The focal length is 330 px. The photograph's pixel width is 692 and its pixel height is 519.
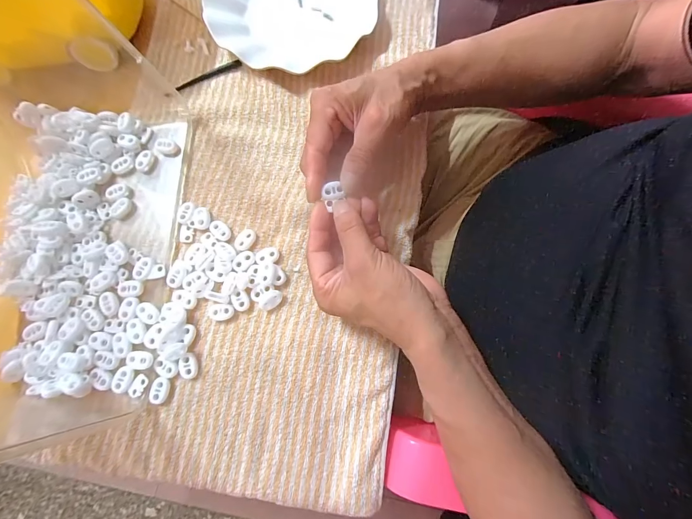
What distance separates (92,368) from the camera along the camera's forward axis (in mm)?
286

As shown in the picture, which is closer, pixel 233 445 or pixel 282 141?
pixel 233 445

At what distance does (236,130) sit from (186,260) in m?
0.145

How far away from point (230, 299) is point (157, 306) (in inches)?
2.56

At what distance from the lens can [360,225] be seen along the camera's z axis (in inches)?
10.07

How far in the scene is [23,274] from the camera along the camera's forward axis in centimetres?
29.7

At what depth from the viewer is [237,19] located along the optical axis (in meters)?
0.367

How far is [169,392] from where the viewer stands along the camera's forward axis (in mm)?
288

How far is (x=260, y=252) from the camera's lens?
0.315 meters

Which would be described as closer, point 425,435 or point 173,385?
point 173,385

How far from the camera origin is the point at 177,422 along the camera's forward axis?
0.287 metres

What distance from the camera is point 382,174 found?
32.5cm

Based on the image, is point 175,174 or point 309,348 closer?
point 309,348

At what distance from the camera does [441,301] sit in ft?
0.823

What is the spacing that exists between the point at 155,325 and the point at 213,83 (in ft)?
0.850

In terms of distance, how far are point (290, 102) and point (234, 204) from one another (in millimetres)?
123

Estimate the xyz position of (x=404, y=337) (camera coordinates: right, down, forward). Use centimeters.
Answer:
(4.2, 5.6, 23.5)

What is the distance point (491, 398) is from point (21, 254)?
422 mm

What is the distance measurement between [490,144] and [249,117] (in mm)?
282

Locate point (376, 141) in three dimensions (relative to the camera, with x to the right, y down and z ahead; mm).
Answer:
(25, -95, 263)

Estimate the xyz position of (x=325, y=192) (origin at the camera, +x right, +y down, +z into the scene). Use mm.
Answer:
(-17, -57, 276)
